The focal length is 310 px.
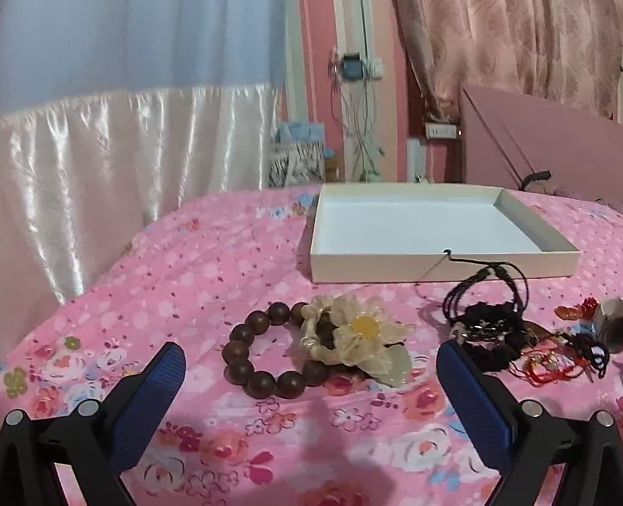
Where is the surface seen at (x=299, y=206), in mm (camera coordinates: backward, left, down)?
(-476, 19, -72)

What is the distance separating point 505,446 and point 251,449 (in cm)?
14.9

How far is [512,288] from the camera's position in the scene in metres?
0.215

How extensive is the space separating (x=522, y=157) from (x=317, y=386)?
4.630 feet

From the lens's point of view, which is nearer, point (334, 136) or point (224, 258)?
point (224, 258)

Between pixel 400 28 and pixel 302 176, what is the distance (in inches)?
32.93

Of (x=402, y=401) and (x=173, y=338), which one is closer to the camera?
(x=402, y=401)

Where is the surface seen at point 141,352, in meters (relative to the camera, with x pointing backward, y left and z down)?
(-0.223, 0.145, 0.084)

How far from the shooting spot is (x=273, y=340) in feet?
0.791

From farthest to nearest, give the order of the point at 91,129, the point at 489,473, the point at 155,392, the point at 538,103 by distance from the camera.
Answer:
the point at 538,103, the point at 91,129, the point at 489,473, the point at 155,392

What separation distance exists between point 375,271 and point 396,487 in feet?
0.667

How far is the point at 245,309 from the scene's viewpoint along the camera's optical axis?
0.277 m

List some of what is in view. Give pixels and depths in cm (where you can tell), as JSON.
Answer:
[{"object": "cream flower hair tie", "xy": [354, 339]}, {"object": "empty white tray", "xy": [443, 267], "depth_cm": 28.8}, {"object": "floral bedspread", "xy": [259, 478], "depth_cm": 13.7}, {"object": "brown bead bracelet", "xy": [262, 355]}]

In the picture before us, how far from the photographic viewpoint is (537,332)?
0.204 metres

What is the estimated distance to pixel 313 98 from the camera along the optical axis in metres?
1.229

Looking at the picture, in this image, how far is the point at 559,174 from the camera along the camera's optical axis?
1.084 m

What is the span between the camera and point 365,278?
0.992 feet

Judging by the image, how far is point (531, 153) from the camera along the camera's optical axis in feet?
3.559
